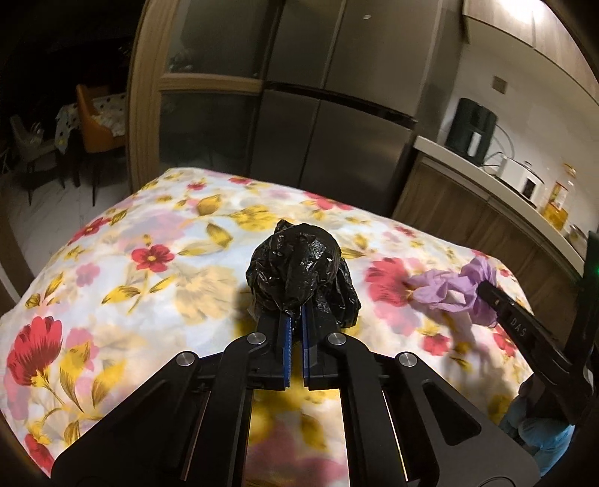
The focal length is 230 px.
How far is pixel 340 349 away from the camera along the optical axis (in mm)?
70

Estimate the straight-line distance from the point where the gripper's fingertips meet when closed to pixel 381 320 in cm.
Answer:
10.7

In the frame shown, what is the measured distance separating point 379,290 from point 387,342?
60mm

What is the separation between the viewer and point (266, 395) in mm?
118

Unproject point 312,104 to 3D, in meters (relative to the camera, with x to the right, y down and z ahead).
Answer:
(0.063, -0.529, 0.791)

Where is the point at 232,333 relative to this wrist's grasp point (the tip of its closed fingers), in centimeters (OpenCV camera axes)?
(-4.6, 3.4, 2.0)

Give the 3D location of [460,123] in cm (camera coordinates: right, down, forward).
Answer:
(77.4, -54.2, 76.7)

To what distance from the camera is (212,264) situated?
0.657 ft

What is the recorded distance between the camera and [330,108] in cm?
74.9

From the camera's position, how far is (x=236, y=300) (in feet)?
0.576

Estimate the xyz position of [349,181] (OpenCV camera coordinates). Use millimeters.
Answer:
(195, -211, 818)

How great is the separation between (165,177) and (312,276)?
0.369 meters

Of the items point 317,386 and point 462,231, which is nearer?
point 317,386

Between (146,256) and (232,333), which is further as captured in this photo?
(146,256)

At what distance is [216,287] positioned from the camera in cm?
18.0

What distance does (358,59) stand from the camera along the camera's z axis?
1.952 feet

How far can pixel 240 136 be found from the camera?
3.603 ft

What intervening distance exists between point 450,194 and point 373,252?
65.1 cm

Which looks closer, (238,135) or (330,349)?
(330,349)

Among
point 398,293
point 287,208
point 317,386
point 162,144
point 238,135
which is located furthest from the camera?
point 238,135

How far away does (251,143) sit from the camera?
110.5 centimetres

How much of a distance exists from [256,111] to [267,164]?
29.9 centimetres

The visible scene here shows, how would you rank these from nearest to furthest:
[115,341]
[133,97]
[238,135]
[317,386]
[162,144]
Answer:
[317,386] → [115,341] → [133,97] → [162,144] → [238,135]

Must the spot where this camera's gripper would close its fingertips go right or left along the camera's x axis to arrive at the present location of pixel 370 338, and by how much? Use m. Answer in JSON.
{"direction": "right", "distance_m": 0.062}

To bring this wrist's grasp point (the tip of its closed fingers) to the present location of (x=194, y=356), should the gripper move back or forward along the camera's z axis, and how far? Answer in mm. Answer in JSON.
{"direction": "back", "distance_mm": 67}

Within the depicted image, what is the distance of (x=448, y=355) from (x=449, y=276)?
0.090 m

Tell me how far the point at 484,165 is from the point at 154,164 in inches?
62.80
